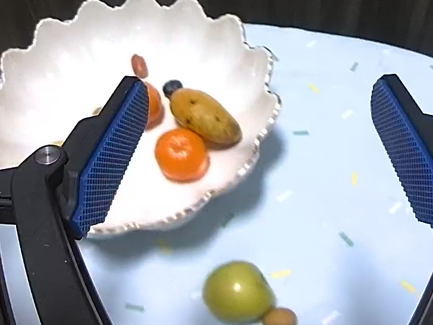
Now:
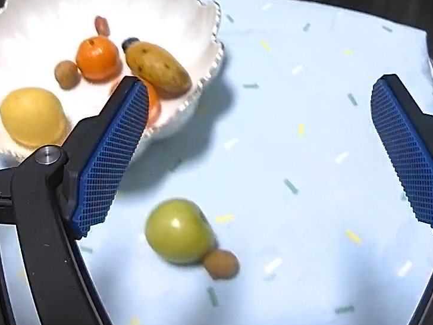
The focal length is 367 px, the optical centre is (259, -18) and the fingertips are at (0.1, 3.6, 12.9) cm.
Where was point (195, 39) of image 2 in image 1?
[243, 85]
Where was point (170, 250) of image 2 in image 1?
[232, 312]
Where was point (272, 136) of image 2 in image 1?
[326, 186]
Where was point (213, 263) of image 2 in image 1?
[273, 321]
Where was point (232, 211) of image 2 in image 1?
[287, 266]
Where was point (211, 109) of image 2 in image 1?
[262, 161]
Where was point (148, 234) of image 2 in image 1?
[207, 296]
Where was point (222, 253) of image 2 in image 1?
[281, 311]
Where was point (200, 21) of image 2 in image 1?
[249, 66]
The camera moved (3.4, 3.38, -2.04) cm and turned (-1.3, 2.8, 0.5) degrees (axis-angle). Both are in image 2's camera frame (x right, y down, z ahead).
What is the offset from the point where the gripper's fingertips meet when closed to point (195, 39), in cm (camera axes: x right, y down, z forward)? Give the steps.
Same point in image 1: (243, 85)
Lens distortion: small
Without the rotation = (243, 85) rotated by (1.3, -2.8, -0.5) degrees = (226, 77)
Shift in y = 77 - 39 = 38 px
Pixels from centre = 77 - (-18) = 95 px
Depth = (focal length · move down - pixels from centre · move ahead) / shift = (367 · 3.38 - 95 · (-2.04)) / 38 = (1240.46 - (-193.8)) / 38 = 1434.26 / 38 = 37.7 cm
Right of the camera ≈ -6.7 cm
Down from the camera ≈ 6.0 cm
From the fingertips = (right, down, depth) - fingertips = (-6.7, 6.0, 37.7) - (0.1, 3.6, 12.9) = (-6.8, 2.4, 24.8) cm
Between the fingers? no
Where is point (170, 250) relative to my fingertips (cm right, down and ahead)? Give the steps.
Same point in image 1: (232, 312)
Lens distortion: too large to triangulate
Depth by eye ≈ 18.6 cm
Right of the camera ≈ -5.7 cm
Down from the camera ≈ 17.4 cm
From the fingertips = (right, down, depth) - fingertips = (-5.7, 17.4, 18.6) - (0.1, 3.6, 12.9) = (-5.8, 13.8, 5.7) cm
Between the fingers? no
